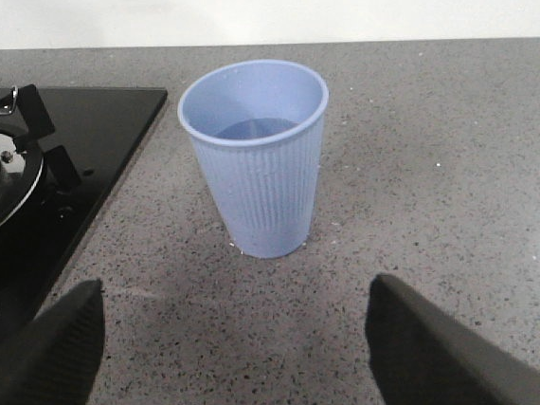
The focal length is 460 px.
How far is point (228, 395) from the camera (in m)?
0.245
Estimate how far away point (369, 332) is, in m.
0.115
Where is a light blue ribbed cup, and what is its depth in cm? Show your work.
Location: (250, 116)
Opposite edges: (236, 63), (308, 231)
Apparent size = √((308 - 236)² + (231 - 63)²) = 183 px
True size ≈ 11.6 cm
Depth = focal length × true size / apparent size = 460 × 11.6 / 183 = 29.2 cm
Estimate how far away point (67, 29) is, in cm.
56.8
